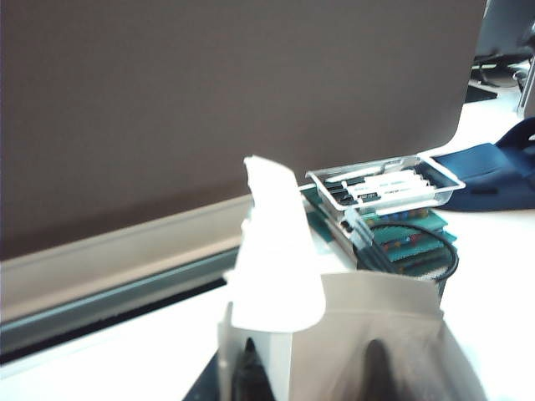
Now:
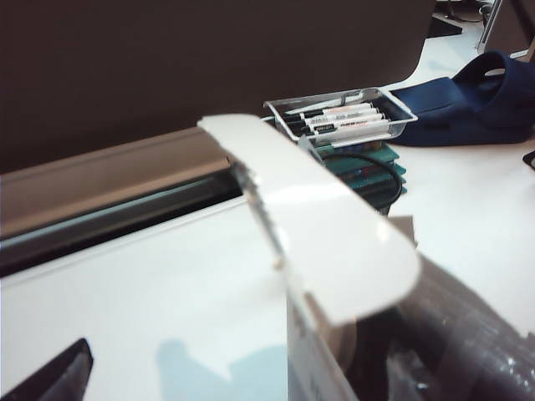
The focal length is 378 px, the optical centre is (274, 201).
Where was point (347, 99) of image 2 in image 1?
[386, 166]
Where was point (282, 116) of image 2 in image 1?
[325, 185]
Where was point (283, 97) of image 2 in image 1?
[324, 167]
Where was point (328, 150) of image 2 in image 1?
[374, 218]
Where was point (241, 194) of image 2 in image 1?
hidden
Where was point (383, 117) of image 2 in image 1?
[428, 184]
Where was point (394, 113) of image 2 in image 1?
[439, 180]
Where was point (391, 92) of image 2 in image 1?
[433, 158]
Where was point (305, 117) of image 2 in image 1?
[347, 185]
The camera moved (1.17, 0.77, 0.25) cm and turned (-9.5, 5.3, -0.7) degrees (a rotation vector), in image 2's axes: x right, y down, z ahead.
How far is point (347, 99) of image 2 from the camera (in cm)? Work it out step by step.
In image 1: (386, 166)
Lens distortion: small
Without the rotation = (386, 166) rotated by (9.5, -5.3, 0.7) degrees = (352, 104)
Disparity in x = 352 - 347 = 5 px, too small to triangulate
Depth by eye ~ 53.0 cm
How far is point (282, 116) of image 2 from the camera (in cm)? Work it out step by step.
In image 1: (325, 185)
Lens distortion: small
Without the rotation = (325, 185) rotated by (9.5, -5.3, 0.7) degrees = (291, 122)
Disparity in x = 291 - 282 = 9 px, too small to triangulate
Depth by eye ~ 49.8 cm
